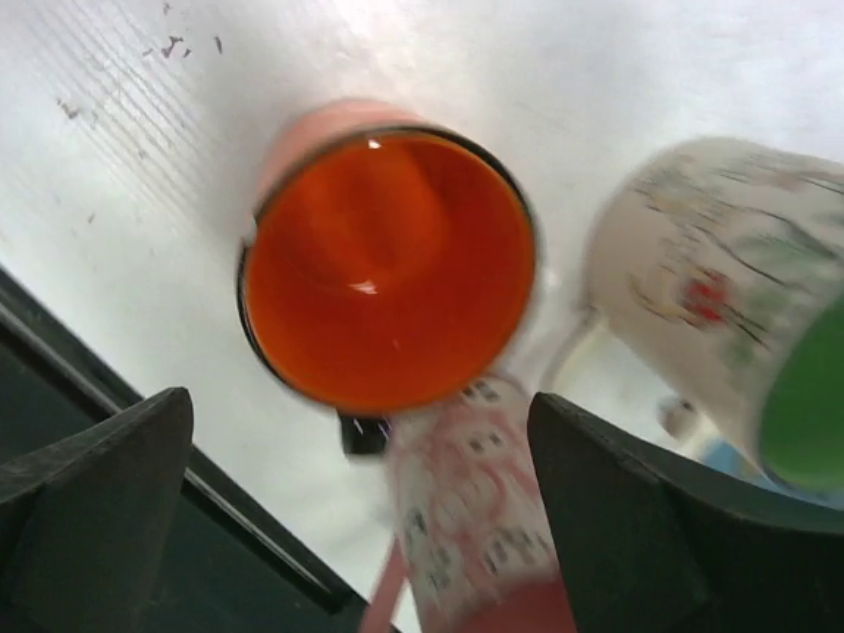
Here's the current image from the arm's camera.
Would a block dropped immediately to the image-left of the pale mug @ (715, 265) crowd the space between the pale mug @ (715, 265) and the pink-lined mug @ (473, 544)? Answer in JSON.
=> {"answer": "yes"}
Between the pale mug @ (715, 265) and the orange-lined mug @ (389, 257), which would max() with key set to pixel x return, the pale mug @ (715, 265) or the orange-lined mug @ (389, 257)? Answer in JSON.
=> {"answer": "the pale mug"}
